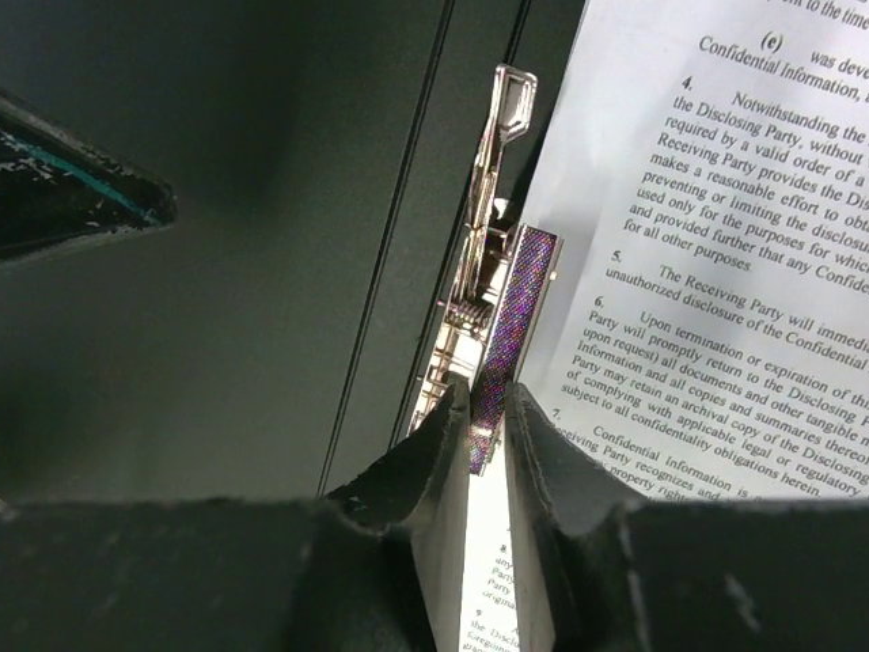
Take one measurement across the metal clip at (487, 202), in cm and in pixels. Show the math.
Actual size ≈ 5.9 cm
Opposite edges: (463, 303), (519, 71)
Size in pixels = √((519 − 463)² + (303 − 71)²) = 239 px
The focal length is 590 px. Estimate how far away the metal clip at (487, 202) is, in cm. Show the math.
Depth = focal length × actual size / size in pixels = 590 × 5.9 / 239 = 14.6 cm
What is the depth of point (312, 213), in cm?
18.2
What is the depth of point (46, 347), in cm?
23.3
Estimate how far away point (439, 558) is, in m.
0.06
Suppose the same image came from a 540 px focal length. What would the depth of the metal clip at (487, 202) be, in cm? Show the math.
Depth = focal length × actual size / size in pixels = 540 × 5.9 / 239 = 13.3 cm
